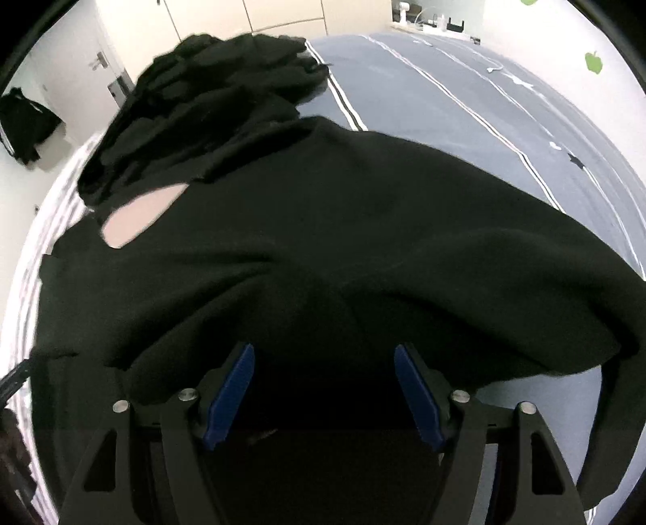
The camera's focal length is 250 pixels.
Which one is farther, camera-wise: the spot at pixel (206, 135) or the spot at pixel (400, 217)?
the spot at pixel (206, 135)
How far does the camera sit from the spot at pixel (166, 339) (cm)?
10.3 cm
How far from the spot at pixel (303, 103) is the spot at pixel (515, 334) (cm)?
35.8 cm
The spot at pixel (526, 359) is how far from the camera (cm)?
8.3 cm
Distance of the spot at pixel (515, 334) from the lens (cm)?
8.6 cm
